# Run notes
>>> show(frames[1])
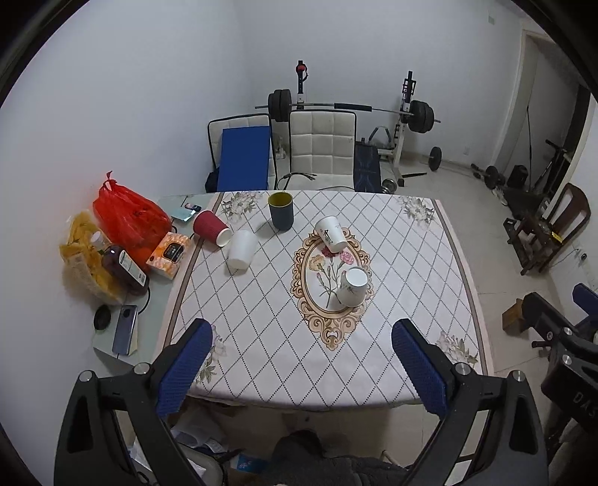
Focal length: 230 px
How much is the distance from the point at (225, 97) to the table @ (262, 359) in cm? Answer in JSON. {"value_cm": 167.4}
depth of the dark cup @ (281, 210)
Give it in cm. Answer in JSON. {"value_cm": 63.8}
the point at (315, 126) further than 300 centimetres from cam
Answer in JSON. {"value": false}
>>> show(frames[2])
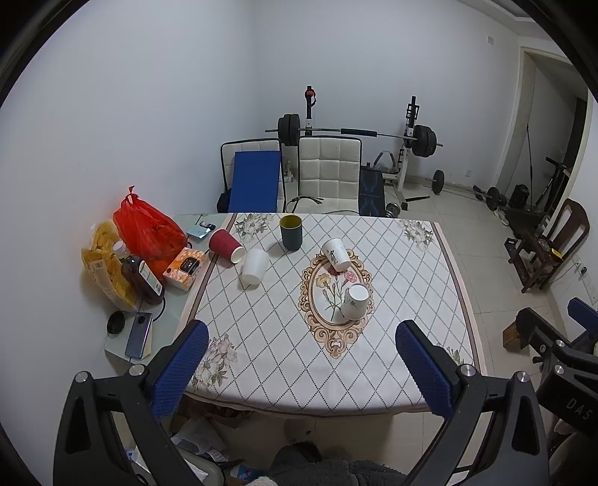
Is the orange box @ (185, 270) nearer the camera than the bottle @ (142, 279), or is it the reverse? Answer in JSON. {"value": "bottle"}
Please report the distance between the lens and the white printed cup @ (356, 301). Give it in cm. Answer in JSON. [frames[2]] {"value_cm": 53.7}
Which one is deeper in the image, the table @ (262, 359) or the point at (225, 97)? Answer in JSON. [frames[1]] {"value": "point at (225, 97)"}
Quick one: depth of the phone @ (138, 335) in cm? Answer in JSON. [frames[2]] {"value_cm": 52.5}
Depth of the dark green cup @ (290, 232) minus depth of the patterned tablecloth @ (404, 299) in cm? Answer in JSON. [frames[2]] {"value_cm": 9.4}
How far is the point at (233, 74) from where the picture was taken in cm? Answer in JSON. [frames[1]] {"value_cm": 134.0}
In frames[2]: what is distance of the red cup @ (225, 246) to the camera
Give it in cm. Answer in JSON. {"value_cm": 70.9}
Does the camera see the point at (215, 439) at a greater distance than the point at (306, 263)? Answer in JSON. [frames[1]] {"value": true}
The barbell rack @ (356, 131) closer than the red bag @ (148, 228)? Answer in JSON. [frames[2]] {"value": false}
